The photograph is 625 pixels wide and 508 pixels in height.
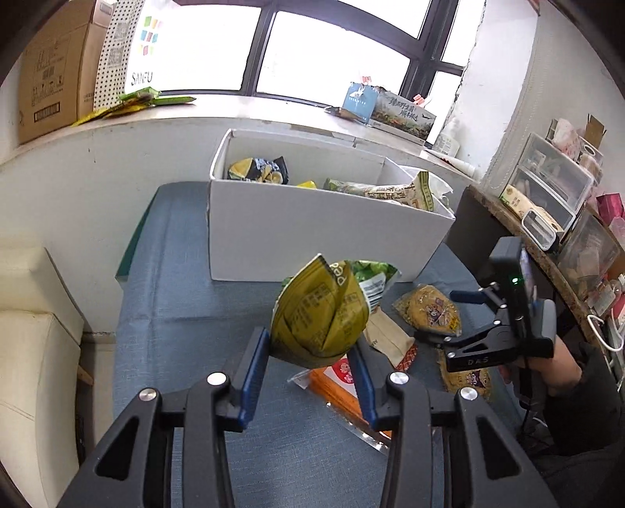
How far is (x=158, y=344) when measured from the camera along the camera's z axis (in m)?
0.182

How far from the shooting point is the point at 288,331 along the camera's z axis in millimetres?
95

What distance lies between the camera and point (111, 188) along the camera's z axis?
334 millimetres

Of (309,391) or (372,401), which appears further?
(309,391)

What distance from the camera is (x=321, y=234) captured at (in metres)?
0.239

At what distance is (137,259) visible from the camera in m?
0.247

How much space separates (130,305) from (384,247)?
0.961 feet

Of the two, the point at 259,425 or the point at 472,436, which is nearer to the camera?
the point at 472,436

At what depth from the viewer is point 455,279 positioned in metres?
0.382

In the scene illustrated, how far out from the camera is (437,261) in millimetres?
407

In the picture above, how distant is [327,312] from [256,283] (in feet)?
0.632

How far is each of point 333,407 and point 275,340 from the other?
0.127 m

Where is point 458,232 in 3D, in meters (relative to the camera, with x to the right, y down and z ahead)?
(0.582, -0.149, 0.796)

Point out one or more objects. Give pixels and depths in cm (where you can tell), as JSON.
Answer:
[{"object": "blue-covered desk", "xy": [175, 312], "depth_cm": 21.2}, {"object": "white cardboard box", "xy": [312, 234], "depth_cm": 23.6}, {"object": "dark yellow-and-black bag", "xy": [259, 169], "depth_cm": 31.1}, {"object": "long green-and-cream packet", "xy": [386, 192], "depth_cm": 30.6}, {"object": "crumpled olive-green snack bag", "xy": [320, 312], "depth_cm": 8.7}, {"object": "cluttered side shelf", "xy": [531, 248]}]

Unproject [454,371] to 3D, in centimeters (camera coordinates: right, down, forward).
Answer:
(13.9, 9.6, 18.4)

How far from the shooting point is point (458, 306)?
331mm

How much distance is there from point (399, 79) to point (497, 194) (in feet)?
2.303

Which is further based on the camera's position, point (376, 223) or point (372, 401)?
point (376, 223)
